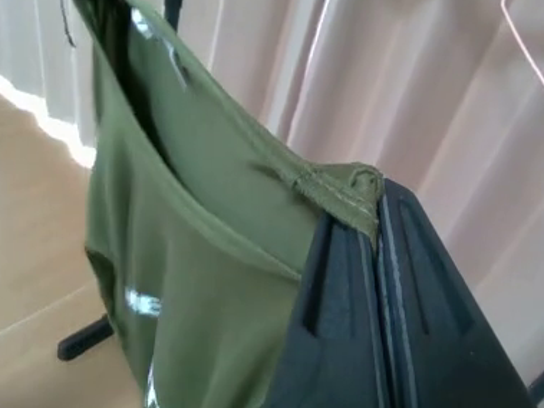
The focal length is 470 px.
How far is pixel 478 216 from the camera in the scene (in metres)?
0.784

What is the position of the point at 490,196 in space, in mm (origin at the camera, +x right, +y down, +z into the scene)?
(372, -14, 754)

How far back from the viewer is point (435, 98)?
28.83 inches

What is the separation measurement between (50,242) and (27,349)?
28.9cm

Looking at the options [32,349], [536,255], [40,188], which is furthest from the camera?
[40,188]

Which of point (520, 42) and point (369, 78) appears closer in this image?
point (520, 42)

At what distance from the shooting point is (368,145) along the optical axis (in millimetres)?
853

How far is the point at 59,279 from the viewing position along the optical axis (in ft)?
3.773

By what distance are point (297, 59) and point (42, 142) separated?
0.937 m

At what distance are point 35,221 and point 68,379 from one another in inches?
17.62

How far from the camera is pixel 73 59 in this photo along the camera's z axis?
122.7 cm

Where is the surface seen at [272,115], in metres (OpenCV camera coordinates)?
(0.005, -0.178, 0.956)

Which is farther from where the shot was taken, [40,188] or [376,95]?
[40,188]

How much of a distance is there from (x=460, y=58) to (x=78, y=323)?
0.942 m

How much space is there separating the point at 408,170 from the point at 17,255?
92.5 cm

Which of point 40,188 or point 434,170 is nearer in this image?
point 434,170

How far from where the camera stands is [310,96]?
0.878m

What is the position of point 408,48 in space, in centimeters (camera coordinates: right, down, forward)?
(21.7, -24.7, 72.1)

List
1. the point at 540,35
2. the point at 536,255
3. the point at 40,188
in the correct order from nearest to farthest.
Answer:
the point at 540,35
the point at 536,255
the point at 40,188

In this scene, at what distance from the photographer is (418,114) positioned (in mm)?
764

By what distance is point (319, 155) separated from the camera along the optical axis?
0.935 metres

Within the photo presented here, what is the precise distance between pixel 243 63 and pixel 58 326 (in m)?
0.683

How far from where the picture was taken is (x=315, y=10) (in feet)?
2.585
